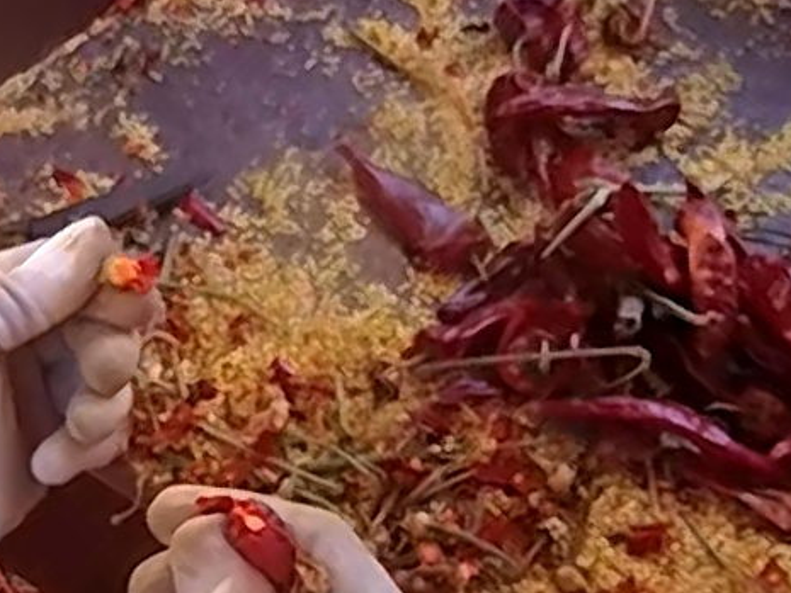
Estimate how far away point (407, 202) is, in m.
0.549
